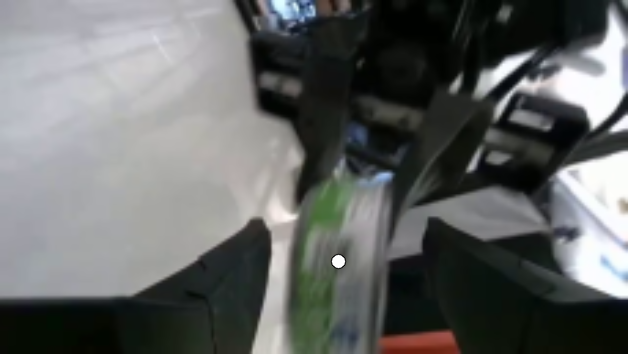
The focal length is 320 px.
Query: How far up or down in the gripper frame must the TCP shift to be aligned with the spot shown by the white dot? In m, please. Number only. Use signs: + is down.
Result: 0.008
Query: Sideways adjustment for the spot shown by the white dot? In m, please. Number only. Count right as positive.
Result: -0.003
